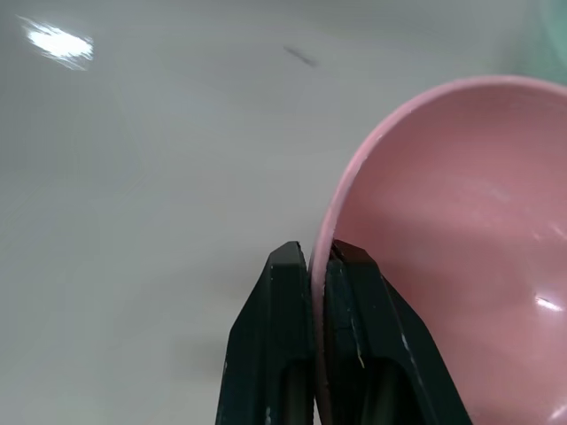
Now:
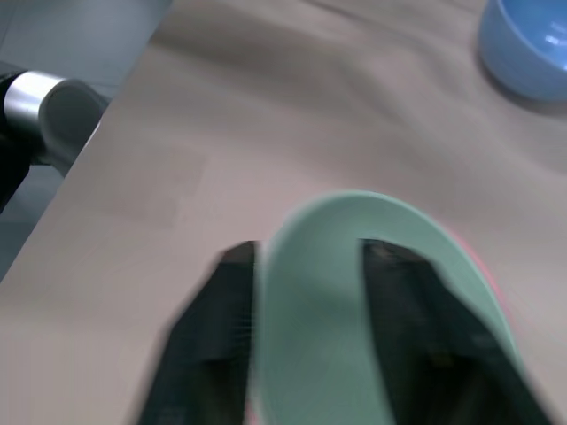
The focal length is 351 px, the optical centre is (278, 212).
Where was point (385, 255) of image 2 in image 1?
on the gripper
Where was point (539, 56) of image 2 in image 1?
out of view
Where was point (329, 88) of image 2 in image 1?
out of view
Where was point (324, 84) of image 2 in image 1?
out of view
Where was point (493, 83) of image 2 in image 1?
out of view
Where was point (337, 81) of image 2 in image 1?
out of view
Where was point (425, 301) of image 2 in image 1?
on the gripper
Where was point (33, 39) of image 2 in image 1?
out of view
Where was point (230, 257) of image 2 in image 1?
on the gripper
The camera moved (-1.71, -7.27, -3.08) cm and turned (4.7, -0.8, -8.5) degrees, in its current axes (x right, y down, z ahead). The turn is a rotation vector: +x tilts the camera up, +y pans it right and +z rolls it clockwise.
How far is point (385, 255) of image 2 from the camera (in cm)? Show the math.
In image 1: it moves with the camera, so can't triangulate
Depth by eye ≈ 8.3 cm
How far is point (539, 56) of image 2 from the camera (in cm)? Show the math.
In image 1: out of view, so can't triangulate
Depth by eye ≈ 27.6 cm
